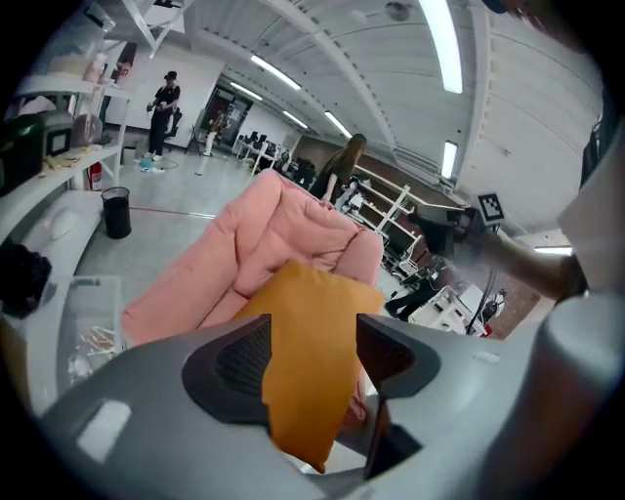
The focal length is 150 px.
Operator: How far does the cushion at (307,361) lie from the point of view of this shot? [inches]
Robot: around 10.6 inches
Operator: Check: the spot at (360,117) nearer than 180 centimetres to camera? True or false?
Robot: false
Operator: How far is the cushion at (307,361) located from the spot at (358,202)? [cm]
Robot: around 268.6 centimetres
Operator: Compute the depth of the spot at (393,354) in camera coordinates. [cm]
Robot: around 5.4 centimetres
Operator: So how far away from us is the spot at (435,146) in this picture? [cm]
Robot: around 217.5 centimetres
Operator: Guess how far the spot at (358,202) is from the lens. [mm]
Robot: around 2596 millimetres
